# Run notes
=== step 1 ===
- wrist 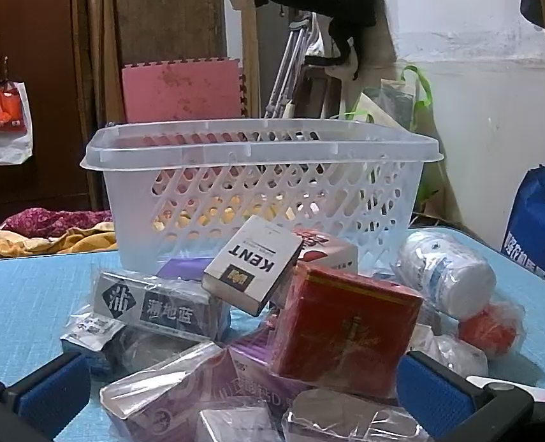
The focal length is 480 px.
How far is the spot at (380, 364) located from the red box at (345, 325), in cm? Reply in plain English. Straight-line distance, the spot at (380, 364) to the red box at (345, 325): 2.6cm.
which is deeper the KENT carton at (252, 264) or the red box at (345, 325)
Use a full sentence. Of the KENT carton at (252, 264) and the red box at (345, 325), the one sitting further away is the KENT carton.
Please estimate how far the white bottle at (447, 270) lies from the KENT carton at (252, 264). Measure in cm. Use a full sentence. The white bottle at (447, 270) and the KENT carton at (252, 264) are 12.2cm apart.
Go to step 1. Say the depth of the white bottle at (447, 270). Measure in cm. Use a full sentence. The distance between the lens and the white bottle at (447, 270) is 28.3cm.
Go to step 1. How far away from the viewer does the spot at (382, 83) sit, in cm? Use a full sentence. From where the picture was taken, the spot at (382, 83) is about 130.6cm away.
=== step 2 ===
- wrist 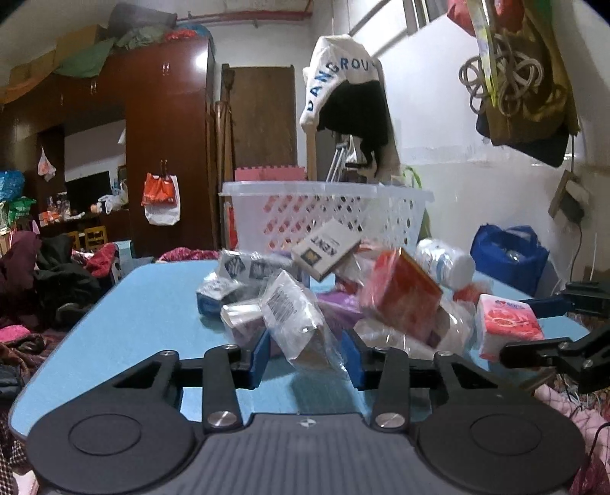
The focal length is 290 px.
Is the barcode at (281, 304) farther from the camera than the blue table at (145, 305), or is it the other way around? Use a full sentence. As for the barcode at (281, 304) and the blue table at (145, 305), the farther away is the blue table.
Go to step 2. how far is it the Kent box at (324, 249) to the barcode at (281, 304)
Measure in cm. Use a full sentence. Taking depth into account, the Kent box at (324, 249) and the barcode at (281, 304) are 10.8cm apart.
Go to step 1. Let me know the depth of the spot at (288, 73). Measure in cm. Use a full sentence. Relative to the camera, the spot at (288, 73) sits at a depth of 201.5cm.
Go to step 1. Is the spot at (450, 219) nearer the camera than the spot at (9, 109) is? Yes
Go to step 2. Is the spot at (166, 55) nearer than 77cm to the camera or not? No
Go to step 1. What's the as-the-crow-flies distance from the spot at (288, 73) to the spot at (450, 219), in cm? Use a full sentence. The segment joining the spot at (288, 73) and the spot at (450, 219) has a length of 110.4cm.
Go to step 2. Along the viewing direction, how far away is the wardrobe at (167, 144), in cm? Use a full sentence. Looking through the camera, the wardrobe at (167, 144) is about 210.3cm away.
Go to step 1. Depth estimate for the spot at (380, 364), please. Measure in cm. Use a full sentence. The depth at the spot at (380, 364) is 19.9cm.
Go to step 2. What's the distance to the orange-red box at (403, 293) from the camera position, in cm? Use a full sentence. Relative to the camera, the orange-red box at (403, 293) sits at a depth of 17.7cm.
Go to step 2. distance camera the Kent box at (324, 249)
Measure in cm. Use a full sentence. In camera coordinates, the Kent box at (324, 249) has a depth of 25.3cm.
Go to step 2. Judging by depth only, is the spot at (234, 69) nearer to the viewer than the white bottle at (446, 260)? No
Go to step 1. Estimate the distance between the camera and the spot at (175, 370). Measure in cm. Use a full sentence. The spot at (175, 370) has a depth from the camera of 21.4cm.
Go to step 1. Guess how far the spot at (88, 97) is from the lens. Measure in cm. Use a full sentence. The spot at (88, 97) has a depth from the camera of 245.9cm.
